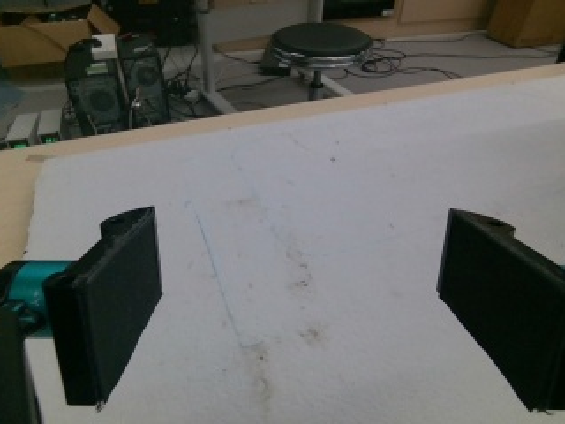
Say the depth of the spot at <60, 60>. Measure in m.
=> 2.109
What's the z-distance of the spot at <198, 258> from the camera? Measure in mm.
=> 282
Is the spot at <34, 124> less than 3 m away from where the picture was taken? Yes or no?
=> Yes.
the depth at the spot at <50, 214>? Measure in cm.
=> 31.4
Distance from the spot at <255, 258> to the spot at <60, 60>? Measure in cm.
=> 238.4
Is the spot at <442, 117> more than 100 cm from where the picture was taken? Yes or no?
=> No.
